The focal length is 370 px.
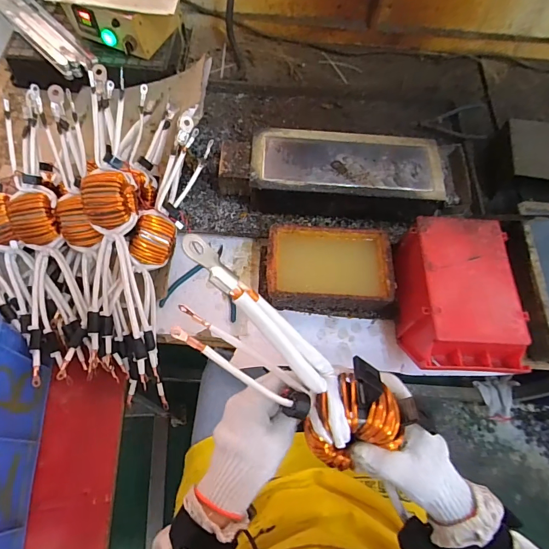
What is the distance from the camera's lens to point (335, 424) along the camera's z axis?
0.976ft

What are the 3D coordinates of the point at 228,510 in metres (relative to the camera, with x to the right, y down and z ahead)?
(-0.040, 0.203, 0.304)

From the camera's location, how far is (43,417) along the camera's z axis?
1.981ft

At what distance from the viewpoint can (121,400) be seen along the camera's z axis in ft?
2.054

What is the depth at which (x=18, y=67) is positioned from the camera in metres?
0.852

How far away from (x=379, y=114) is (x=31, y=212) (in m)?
0.757

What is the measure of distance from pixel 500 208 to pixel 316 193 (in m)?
0.466

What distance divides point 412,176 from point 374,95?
33.8cm

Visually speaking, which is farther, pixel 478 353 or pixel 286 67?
pixel 286 67

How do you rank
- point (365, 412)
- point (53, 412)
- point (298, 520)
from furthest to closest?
point (53, 412), point (298, 520), point (365, 412)

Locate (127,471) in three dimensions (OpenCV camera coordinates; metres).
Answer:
(-0.484, 0.653, 1.178)

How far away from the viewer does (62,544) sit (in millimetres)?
526

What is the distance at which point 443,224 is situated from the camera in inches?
23.73

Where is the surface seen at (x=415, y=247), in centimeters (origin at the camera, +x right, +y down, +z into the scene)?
(22.7, -4.1, 59.8)

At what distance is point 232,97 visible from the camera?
86.7 centimetres

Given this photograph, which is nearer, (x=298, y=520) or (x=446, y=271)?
(x=298, y=520)

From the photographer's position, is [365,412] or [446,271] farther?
[446,271]

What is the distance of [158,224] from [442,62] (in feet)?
2.814

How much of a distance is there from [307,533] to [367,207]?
1.744ft

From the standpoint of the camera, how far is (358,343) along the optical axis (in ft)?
2.016

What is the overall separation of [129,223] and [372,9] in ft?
2.735

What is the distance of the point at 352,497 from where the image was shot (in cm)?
52.6

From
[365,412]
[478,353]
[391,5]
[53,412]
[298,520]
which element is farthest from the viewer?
[391,5]
